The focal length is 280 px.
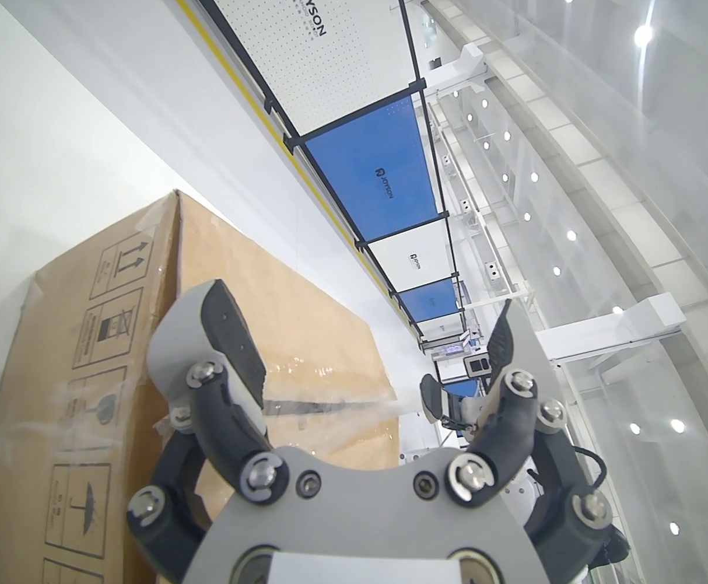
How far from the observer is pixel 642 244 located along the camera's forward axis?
4.67 meters

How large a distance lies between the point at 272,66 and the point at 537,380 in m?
2.45

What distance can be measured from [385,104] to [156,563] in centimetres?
256.1

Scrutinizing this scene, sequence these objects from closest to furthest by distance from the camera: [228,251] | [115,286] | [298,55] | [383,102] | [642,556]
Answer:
1. [115,286]
2. [228,251]
3. [298,55]
4. [383,102]
5. [642,556]

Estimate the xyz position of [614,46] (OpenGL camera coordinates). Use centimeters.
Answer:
(466.2, 444.0, -414.0)

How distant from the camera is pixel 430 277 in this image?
170.87 inches

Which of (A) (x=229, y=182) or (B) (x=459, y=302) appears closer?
(A) (x=229, y=182)

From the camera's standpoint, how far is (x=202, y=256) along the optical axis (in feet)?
0.52

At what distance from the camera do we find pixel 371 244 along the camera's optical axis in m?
3.56

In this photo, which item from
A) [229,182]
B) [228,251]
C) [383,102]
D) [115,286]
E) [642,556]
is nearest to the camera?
[115,286]

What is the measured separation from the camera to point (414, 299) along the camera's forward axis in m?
4.93

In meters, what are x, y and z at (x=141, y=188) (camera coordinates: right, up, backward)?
(-0.242, 0.118, -0.315)

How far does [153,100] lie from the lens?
1.15m

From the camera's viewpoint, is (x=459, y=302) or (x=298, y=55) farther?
(x=459, y=302)

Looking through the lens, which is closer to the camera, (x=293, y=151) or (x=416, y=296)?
(x=293, y=151)

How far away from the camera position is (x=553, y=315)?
23.564 feet

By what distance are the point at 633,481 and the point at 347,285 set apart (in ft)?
25.36

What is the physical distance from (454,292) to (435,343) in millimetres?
2671

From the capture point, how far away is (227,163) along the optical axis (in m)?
1.52

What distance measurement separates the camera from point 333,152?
2434 mm

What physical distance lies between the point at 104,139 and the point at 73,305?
0.23m

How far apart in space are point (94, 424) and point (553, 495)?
170 mm

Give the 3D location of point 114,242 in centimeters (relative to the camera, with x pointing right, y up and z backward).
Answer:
(-14.2, 2.9, -16.4)
